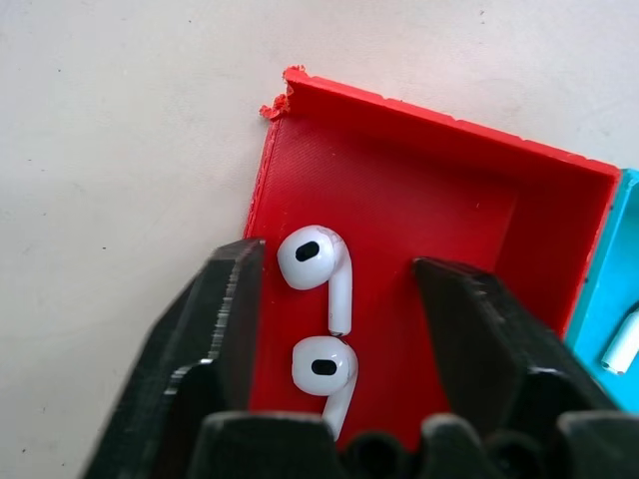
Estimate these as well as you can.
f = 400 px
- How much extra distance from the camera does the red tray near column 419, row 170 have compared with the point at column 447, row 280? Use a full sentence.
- Behind the point at column 447, row 280, at a greater camera distance, sits the red tray near column 419, row 170, by 2.4 centimetres.
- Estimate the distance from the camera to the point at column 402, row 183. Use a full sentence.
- Seen from the camera, the point at column 402, row 183 lies at a depth of 10.7 centimetres.
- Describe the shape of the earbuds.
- Rounded heads with straight stems
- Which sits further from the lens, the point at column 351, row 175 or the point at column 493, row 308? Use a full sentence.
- Given the point at column 493, row 308 and the point at column 351, row 175, the farther one from the lens is the point at column 351, row 175.
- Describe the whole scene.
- A dark gripper reaches over a red open container holding two white wireless earbuds. A blue container with a white object partly in view sits beside it on the right, and both rest on a pale surface.
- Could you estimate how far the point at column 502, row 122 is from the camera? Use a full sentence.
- The estimated depth of the point at column 502, row 122 from the camera is 11.3 centimetres.
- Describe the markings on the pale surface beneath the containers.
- It is mostly plain, with a few scattered tiny dark specks.
